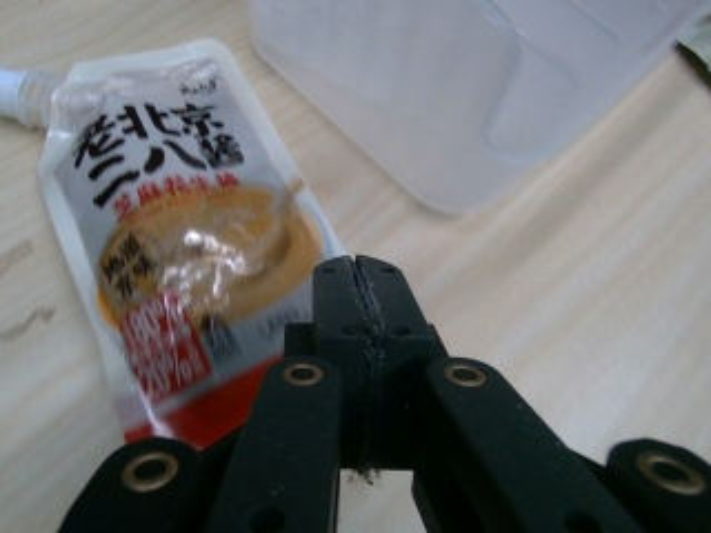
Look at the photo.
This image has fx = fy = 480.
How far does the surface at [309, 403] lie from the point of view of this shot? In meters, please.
Approximately 0.065 metres
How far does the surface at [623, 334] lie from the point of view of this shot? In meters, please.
Approximately 0.192 metres
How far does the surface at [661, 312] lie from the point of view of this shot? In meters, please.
Approximately 0.199 metres
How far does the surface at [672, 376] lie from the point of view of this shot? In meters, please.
Approximately 0.189 metres
